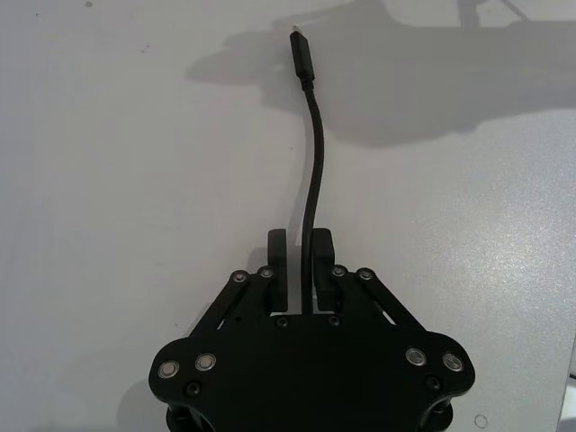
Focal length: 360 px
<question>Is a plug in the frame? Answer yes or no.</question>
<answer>Yes</answer>
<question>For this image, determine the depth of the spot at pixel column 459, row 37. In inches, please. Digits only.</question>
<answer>7.9</answer>
